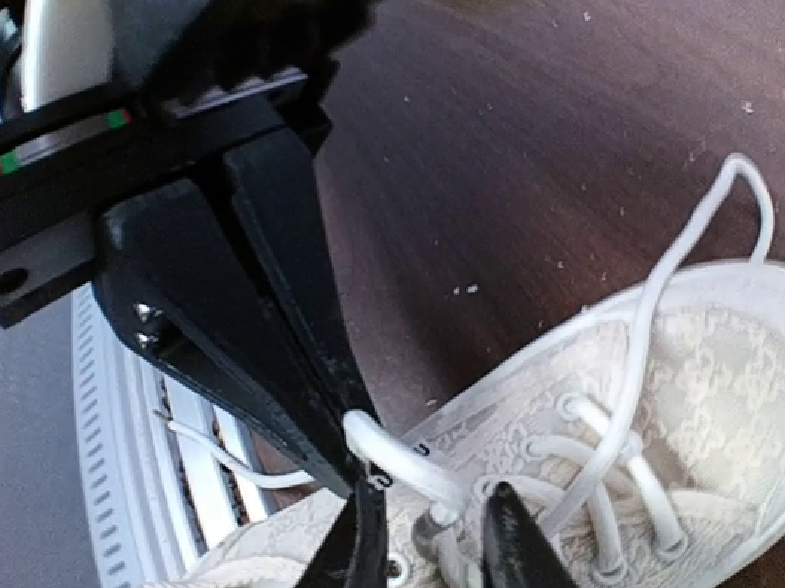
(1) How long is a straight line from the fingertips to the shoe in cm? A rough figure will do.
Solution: 8 cm in a straight line.
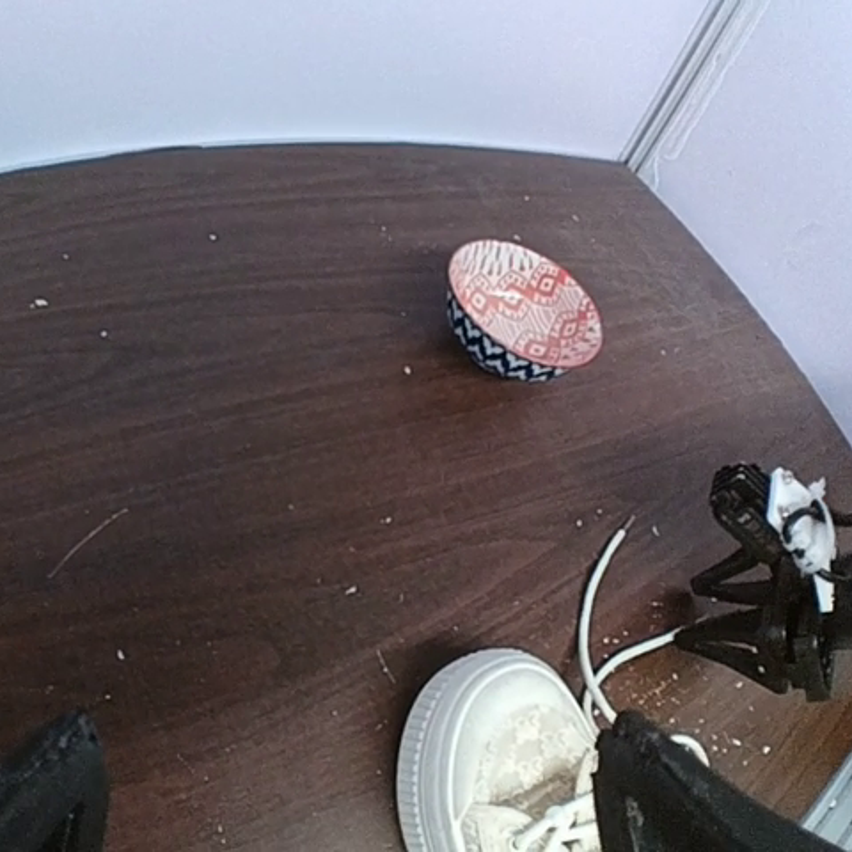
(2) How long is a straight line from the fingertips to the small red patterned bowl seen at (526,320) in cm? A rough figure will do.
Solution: 40 cm in a straight line.
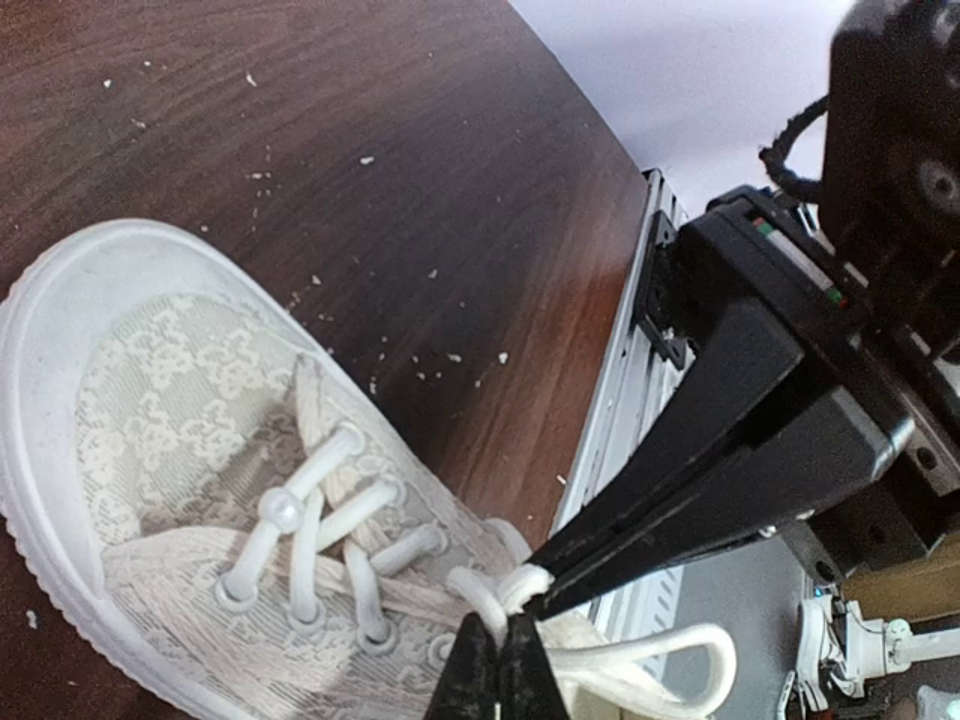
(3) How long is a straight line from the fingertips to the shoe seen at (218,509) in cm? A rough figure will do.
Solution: 7 cm in a straight line.
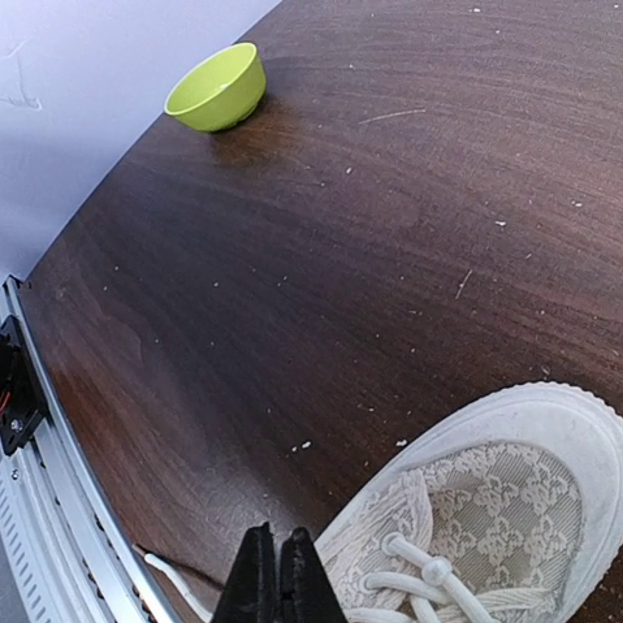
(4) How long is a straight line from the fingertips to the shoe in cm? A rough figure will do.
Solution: 9 cm in a straight line.
